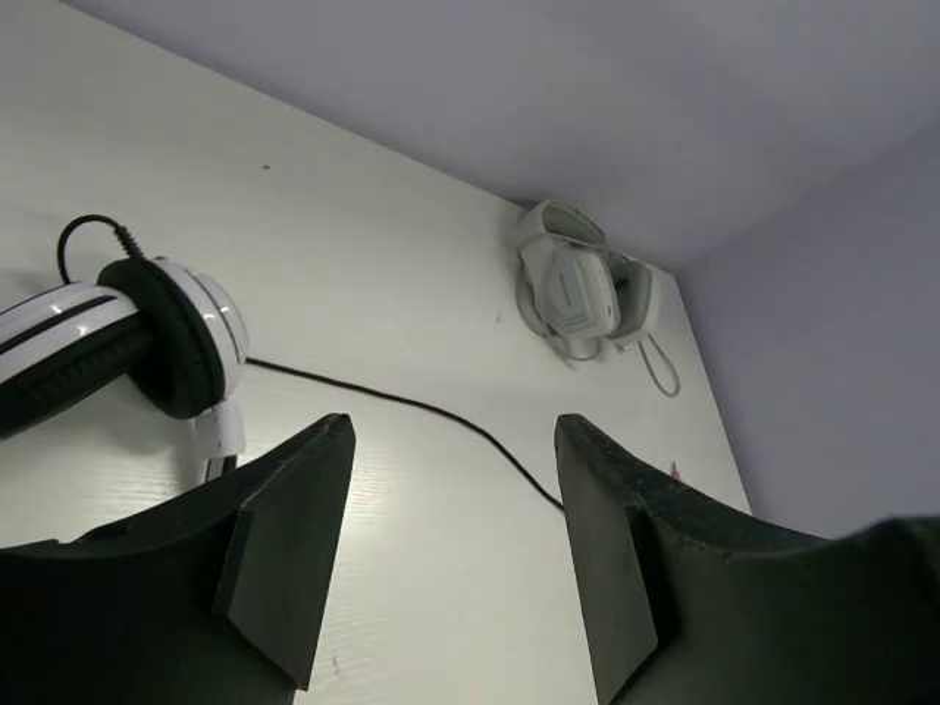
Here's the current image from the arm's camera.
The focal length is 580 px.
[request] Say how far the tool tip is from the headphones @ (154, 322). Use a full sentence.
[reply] The gap from the gripper tips to the headphones @ (154, 322) is around 23.1 cm.
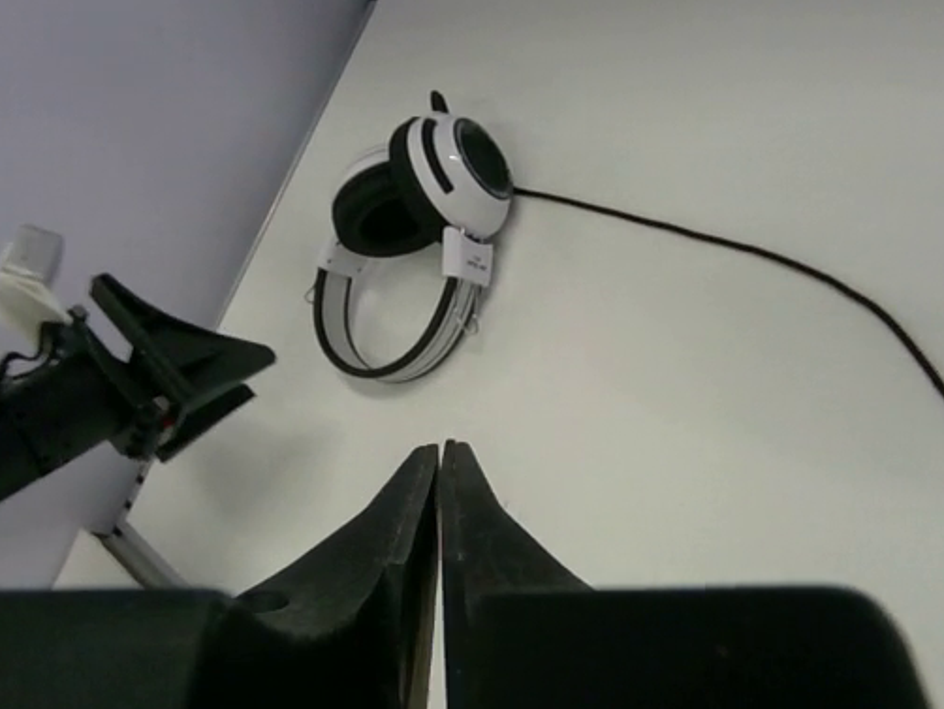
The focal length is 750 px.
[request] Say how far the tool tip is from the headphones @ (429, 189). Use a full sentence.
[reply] The gap from the gripper tips to the headphones @ (429, 189) is around 37.6 cm.
